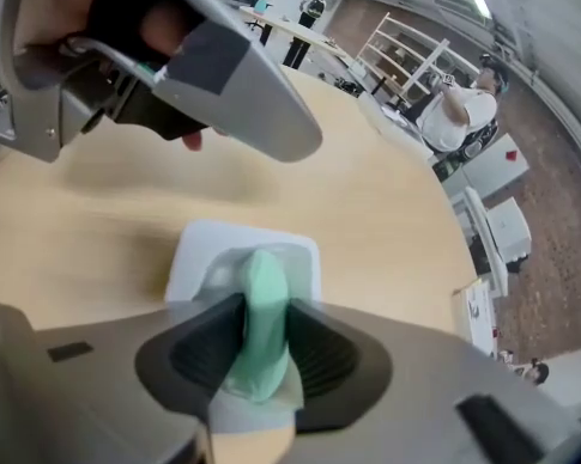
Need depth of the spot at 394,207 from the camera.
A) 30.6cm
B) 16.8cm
A) 30.6cm
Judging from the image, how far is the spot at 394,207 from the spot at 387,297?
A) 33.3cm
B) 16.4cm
B) 16.4cm
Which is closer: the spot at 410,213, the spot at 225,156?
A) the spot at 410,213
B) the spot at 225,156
B) the spot at 225,156
